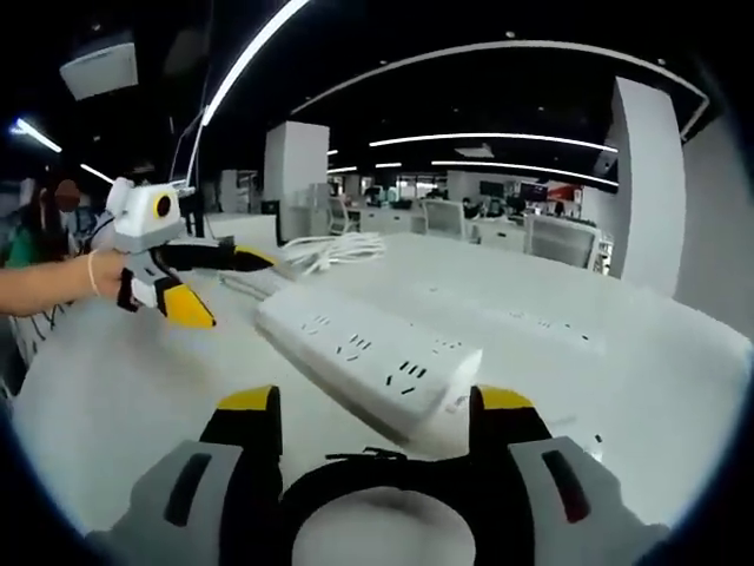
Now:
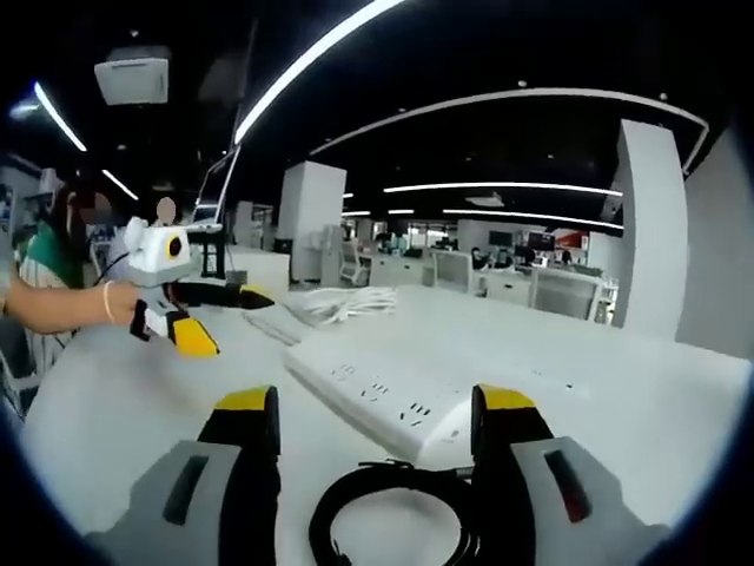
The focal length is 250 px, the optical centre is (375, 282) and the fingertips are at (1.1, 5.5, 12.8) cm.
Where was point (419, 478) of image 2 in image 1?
[412, 472]
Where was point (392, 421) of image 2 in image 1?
[377, 386]
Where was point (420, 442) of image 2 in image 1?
[412, 413]
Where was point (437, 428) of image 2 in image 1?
[435, 395]
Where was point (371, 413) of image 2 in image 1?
[350, 375]
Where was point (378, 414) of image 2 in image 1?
[359, 377]
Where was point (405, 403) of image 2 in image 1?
[394, 363]
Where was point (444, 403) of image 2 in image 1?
[443, 362]
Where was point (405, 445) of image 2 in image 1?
[394, 416]
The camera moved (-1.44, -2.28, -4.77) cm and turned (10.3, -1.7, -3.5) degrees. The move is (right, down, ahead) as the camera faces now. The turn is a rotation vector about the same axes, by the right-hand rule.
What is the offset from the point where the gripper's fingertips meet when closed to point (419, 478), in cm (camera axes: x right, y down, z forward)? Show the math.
Match in image 1: (412, 472)
Lens distortion: too large to triangulate
Depth ~ 12.0 cm
Right of the camera ~ 2.8 cm
Down from the camera ~ 12.4 cm
From the fingertips = (right, down, depth) - fingertips = (2.8, 12.4, 12.0) - (1.1, 5.5, 12.8) = (1.7, 6.9, -0.8) cm
If I closed now, would that point be between the fingertips? no
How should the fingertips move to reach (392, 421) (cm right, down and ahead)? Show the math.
Match in image 1: (377, 386)
Lens distortion: too large to triangulate
Depth ~ 18.4 cm
Right of the camera ~ 1.5 cm
Down from the camera ~ 11.5 cm
From the fingertips = (right, down, depth) - fingertips = (1.5, 11.5, 18.4) - (1.1, 5.5, 12.8) = (0.4, 6.0, 5.6) cm
If I closed now, would that point be between the fingertips? no
